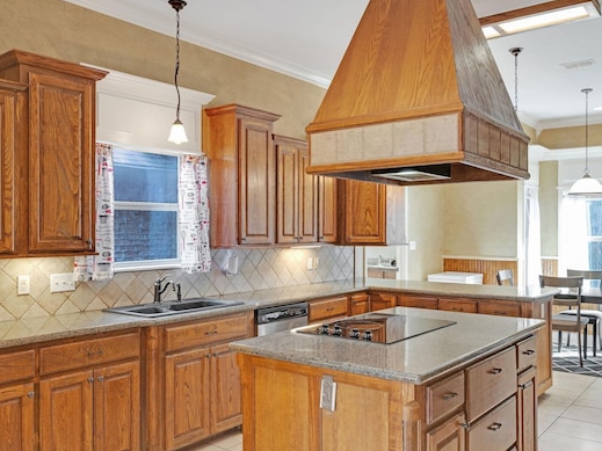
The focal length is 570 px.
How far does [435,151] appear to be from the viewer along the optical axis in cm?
224

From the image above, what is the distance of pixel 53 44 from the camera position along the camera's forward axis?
3.61 metres

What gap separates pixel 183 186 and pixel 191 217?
9.8 inches

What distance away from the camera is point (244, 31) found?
14.5 feet

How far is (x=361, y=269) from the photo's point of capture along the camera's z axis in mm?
6221

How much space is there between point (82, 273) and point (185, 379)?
0.92 m

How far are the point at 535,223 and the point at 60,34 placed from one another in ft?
22.8

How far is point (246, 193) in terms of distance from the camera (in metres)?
4.43

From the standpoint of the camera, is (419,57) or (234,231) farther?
(234,231)

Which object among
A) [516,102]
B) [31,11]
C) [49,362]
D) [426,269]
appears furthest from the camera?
[426,269]

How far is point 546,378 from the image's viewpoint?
488 centimetres

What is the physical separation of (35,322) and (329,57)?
3278mm

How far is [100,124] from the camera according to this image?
12.4 feet

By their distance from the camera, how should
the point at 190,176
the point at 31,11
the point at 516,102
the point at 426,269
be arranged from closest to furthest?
1. the point at 31,11
2. the point at 190,176
3. the point at 516,102
4. the point at 426,269

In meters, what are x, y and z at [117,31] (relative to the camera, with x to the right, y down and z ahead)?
(-1.25, -1.33, 3.95)

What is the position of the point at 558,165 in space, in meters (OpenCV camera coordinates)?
(3.79, -0.89, 8.28)

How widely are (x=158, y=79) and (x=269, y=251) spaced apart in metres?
1.73

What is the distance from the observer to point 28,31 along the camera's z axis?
11.5 ft

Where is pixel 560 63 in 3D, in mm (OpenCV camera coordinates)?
(2445, -1528, 5301)

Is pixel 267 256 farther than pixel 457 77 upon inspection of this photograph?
Yes

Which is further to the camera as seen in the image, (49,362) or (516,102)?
(516,102)

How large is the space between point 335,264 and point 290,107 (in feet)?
5.42

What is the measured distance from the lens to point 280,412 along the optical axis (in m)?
2.45
